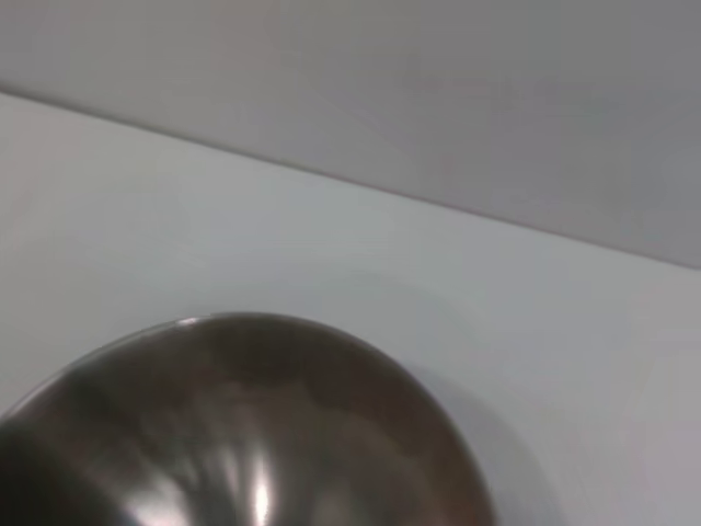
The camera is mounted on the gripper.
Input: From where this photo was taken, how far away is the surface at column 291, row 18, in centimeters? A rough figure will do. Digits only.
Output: 35
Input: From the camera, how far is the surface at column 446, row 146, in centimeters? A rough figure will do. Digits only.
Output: 39
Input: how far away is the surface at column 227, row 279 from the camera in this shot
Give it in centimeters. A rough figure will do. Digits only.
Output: 39
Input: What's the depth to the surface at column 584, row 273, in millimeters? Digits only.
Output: 383
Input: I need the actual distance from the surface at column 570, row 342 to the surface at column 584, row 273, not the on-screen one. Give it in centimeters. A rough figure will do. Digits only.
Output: 5
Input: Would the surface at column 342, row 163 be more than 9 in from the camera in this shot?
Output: yes
